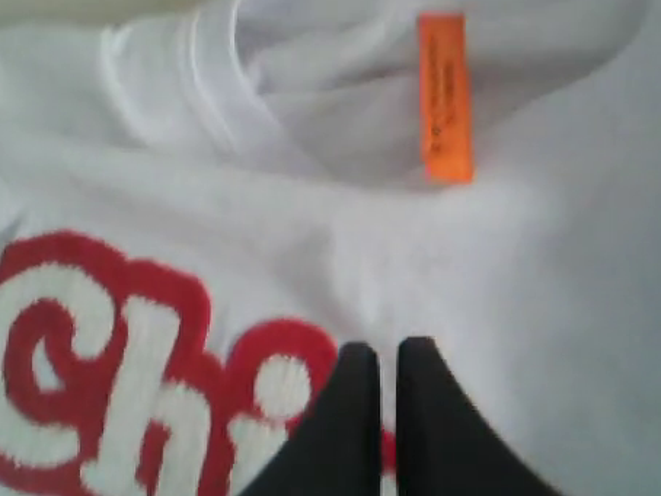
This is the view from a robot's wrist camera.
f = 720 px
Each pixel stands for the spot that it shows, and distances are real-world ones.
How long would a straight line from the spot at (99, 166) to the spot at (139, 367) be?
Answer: 76 mm
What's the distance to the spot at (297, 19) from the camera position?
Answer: 255 mm
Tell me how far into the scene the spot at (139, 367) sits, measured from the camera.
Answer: 250 mm
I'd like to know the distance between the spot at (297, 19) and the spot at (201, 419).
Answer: 141 mm
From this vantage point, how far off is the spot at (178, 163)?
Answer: 258 mm
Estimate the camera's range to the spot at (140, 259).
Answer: 259 mm
